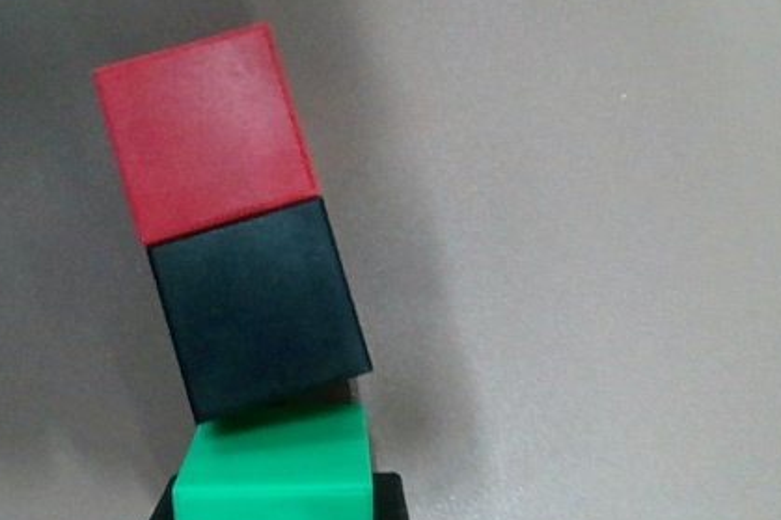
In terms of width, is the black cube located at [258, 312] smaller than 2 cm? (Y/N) N
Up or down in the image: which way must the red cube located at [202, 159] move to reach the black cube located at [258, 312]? down
